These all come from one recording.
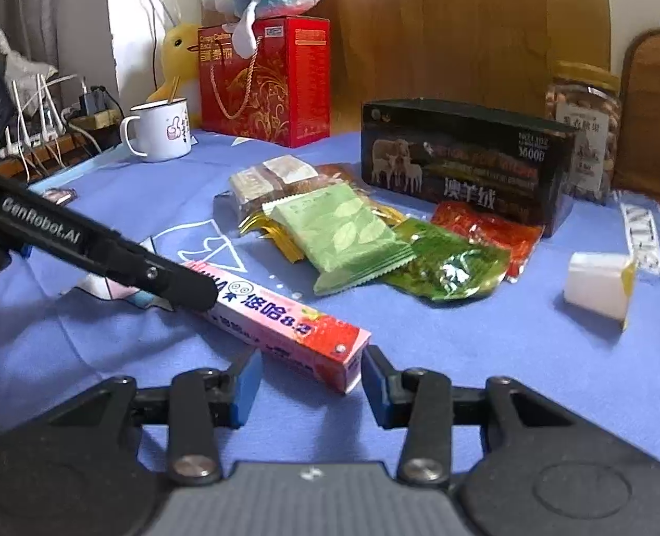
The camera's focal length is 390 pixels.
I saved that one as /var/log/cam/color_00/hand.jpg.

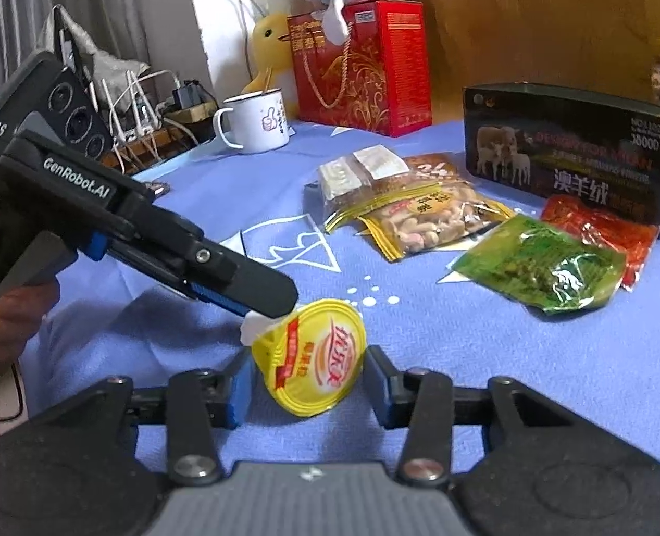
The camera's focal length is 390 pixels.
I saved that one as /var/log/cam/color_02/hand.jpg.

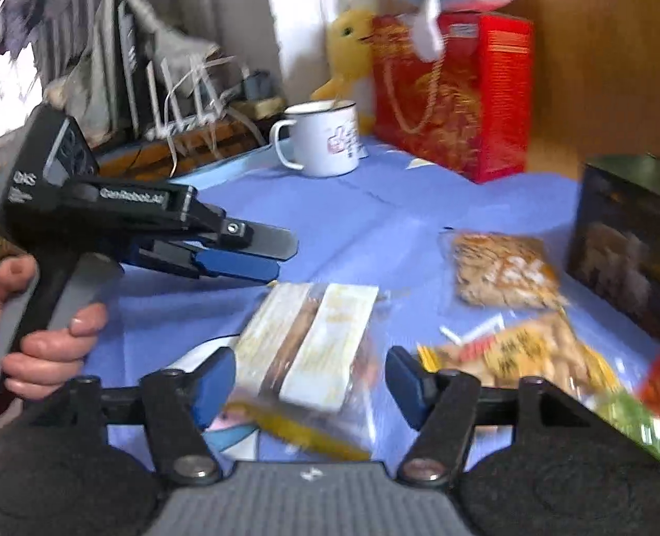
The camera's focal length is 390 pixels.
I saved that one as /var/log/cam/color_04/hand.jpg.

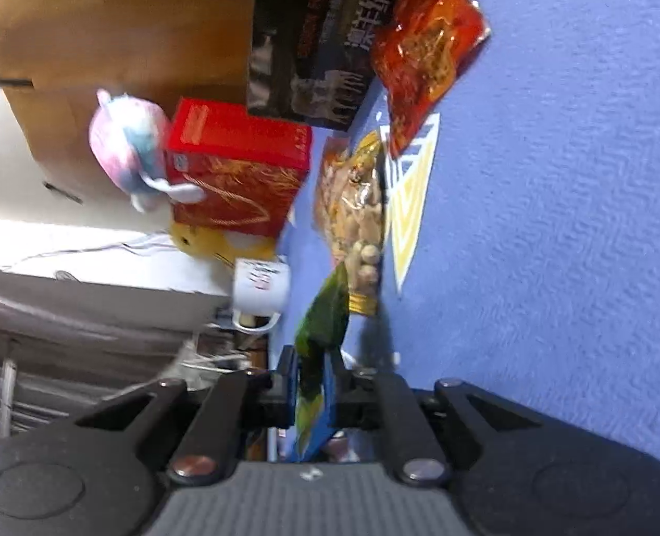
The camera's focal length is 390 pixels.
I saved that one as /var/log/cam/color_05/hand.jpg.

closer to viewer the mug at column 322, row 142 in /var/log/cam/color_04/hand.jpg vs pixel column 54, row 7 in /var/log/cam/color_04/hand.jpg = the mug at column 322, row 142 in /var/log/cam/color_04/hand.jpg
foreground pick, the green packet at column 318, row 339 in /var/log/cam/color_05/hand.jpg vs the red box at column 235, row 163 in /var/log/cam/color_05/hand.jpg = the green packet
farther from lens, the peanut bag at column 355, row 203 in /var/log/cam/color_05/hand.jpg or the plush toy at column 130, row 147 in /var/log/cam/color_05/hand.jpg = the plush toy
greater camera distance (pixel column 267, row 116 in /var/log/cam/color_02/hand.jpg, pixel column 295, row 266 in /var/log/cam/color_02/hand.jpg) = pixel column 267, row 116 in /var/log/cam/color_02/hand.jpg
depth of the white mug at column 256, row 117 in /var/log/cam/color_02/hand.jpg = 51.0 cm
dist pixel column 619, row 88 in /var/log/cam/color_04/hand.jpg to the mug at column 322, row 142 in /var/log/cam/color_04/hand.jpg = 37.4 cm
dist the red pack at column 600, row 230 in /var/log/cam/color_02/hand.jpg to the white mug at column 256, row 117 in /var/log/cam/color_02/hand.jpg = 45.4 cm
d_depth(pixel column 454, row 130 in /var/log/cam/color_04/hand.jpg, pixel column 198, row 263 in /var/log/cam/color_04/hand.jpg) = 17.5 cm
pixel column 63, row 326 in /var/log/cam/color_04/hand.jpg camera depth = 19.2 cm
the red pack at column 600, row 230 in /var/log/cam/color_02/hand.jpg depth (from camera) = 20.5 cm
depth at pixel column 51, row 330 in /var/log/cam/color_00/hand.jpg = 19.9 cm
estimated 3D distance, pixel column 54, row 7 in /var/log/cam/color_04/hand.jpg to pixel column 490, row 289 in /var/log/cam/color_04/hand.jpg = 211.6 cm
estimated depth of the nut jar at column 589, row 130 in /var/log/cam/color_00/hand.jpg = 33.1 cm
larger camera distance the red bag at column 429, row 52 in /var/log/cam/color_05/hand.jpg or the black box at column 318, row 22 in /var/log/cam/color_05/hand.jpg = the black box
